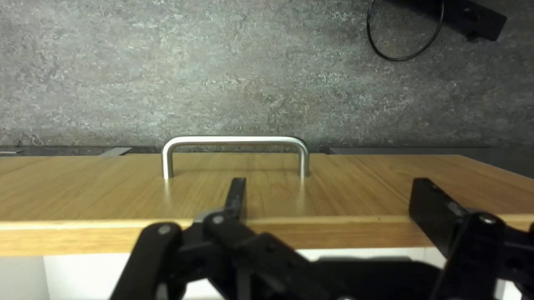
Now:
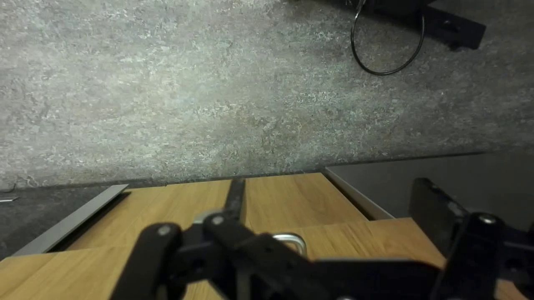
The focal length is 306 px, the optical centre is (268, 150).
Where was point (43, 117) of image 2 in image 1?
[51, 77]
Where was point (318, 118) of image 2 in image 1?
[326, 100]
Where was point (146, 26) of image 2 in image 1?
out of view
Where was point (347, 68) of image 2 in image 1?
[360, 51]
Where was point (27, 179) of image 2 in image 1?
[32, 137]
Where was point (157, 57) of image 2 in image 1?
[169, 24]
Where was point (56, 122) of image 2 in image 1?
[64, 82]
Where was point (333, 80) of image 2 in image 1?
[345, 62]
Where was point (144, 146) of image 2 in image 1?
[149, 113]
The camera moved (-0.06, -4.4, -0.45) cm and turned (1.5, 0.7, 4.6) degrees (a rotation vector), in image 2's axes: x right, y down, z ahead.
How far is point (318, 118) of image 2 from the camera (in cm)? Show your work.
In image 1: (326, 100)
Lens distortion: small
Corrected for the turn = (326, 100) rotated by (-1.5, -0.7, -4.6) degrees = (318, 104)
Disparity in y = 104 - 118 = -14 px
Pixels from centre = 104 - 150 = -46 px
Depth = (focal length × move down - pixels from centre × move ahead) / disparity = (306 × (-4.4) - (-46) × (-0.45)) / (-14) = (-1346.4 - 20.7) / (-14) = -1367.1 / (-14) = 97.6 cm
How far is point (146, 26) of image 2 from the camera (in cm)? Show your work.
In image 1: out of view, so can't triangulate
Depth by eye ≈ 88.3 cm
